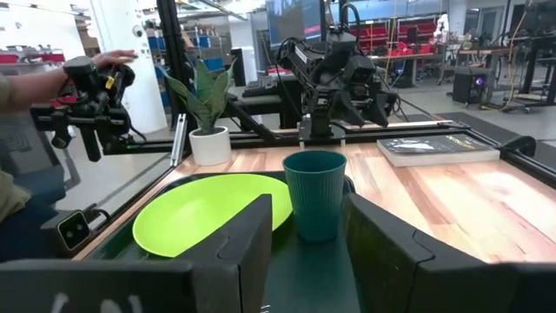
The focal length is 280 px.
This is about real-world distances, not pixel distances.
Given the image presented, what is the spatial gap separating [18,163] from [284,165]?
1926mm

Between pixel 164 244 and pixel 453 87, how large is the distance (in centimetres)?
548.0

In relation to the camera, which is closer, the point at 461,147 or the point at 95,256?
the point at 95,256

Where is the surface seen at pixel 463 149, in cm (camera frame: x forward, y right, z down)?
(59.6, 38.9, -2.1)

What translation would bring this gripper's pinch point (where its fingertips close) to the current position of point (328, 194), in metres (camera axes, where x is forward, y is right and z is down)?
(0.231, 0.047, 0.025)

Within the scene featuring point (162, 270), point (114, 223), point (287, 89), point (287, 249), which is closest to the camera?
point (162, 270)

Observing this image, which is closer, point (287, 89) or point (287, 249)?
point (287, 249)

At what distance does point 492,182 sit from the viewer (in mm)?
488

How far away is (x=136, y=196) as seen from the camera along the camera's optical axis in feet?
1.800

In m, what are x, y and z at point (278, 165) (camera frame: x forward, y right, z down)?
(0.647, -0.007, 0.016)

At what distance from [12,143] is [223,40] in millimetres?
3504

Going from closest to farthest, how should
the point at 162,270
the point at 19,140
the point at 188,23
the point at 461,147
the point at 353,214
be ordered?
the point at 162,270
the point at 353,214
the point at 461,147
the point at 19,140
the point at 188,23

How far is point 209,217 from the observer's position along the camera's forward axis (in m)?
0.450

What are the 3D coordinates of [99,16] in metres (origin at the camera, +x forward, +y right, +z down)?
(3.385, -2.218, -1.726)

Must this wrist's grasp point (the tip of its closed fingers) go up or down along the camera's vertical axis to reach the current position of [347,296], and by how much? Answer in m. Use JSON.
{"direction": "down", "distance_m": 0.123}

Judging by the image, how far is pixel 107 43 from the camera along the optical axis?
347.9cm

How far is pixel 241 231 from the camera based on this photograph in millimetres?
73

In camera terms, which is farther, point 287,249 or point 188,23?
point 188,23

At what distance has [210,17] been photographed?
4.394 m

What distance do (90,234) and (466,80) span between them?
543.4 cm

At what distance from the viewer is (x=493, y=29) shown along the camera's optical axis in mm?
4290

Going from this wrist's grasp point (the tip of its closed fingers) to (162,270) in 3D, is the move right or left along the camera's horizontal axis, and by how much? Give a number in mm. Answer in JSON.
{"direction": "left", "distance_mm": 25}

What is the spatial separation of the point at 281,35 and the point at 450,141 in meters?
0.910

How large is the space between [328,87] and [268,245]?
499mm

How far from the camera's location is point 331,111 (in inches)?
22.19

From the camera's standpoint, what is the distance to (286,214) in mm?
409

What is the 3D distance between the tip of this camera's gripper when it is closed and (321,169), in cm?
29.0
